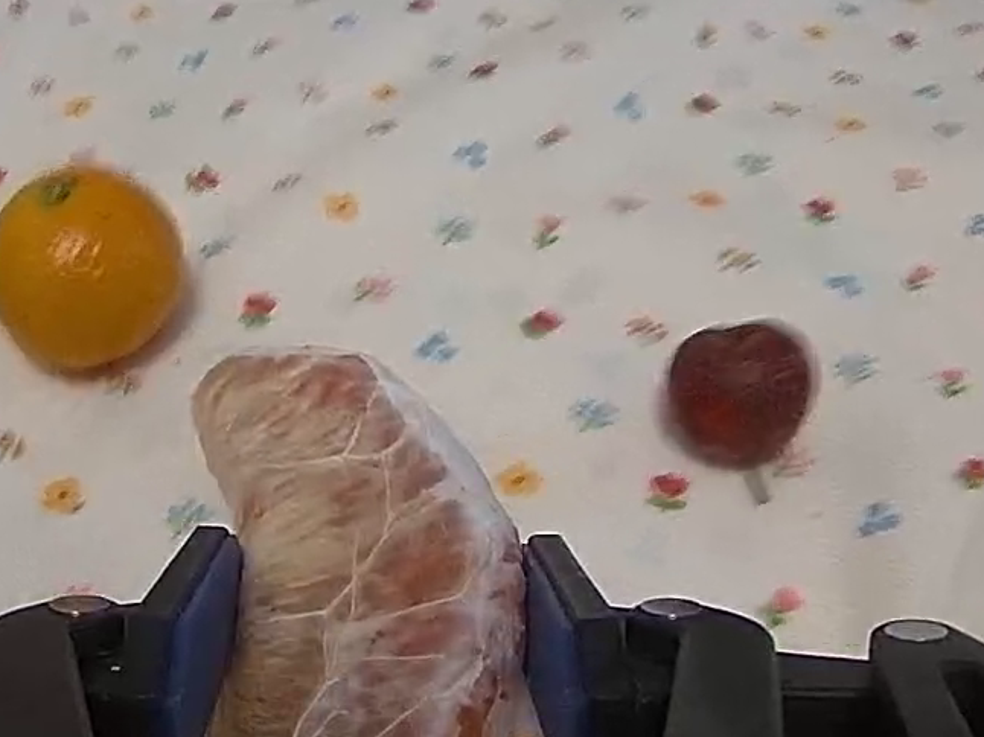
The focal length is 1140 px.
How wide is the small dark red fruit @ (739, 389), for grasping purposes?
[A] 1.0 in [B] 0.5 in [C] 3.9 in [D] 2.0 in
A
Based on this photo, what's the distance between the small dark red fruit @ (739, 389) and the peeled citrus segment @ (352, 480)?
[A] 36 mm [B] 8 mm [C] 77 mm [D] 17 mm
C
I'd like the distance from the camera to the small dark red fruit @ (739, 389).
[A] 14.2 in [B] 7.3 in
B
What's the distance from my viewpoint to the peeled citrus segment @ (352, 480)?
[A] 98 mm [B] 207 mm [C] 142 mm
C
